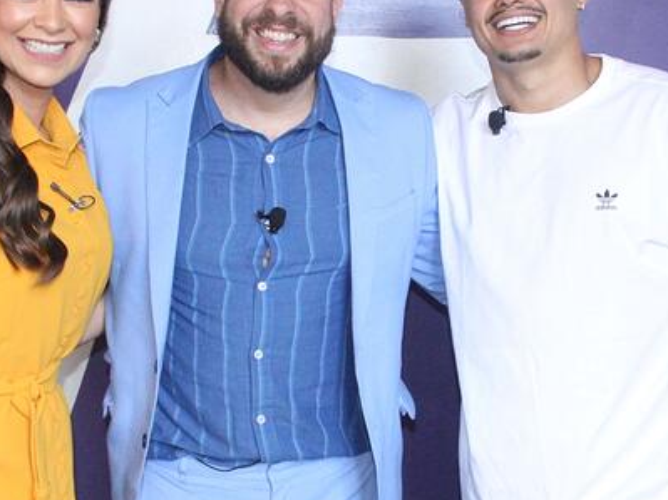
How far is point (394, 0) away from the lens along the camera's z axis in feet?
8.84

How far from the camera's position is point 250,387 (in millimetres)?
2175

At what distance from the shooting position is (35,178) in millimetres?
1894

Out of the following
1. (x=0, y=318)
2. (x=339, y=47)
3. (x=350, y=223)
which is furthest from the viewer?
(x=339, y=47)

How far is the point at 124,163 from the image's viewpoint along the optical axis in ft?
7.16

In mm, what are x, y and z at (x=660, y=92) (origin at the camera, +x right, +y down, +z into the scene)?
(571, -276, 2109)

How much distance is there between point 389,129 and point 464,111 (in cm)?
17

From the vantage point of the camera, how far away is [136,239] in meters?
2.15

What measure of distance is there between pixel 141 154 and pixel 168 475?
60 centimetres

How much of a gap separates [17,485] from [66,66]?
70 centimetres

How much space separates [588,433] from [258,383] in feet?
1.92

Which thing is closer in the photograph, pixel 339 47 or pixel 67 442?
pixel 67 442

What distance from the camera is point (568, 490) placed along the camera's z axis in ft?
6.78

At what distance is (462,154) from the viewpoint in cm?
225

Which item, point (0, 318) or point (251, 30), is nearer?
point (0, 318)

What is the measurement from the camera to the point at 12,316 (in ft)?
6.09

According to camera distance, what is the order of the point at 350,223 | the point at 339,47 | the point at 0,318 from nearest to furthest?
the point at 0,318
the point at 350,223
the point at 339,47

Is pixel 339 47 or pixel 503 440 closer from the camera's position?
pixel 503 440

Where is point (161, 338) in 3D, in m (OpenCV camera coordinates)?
(-0.31, 0.16, 2.12)

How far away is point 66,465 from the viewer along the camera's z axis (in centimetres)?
207

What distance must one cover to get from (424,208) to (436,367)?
66cm

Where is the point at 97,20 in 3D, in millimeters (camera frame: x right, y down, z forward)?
(-414, -402, 2068)

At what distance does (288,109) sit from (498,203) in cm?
43
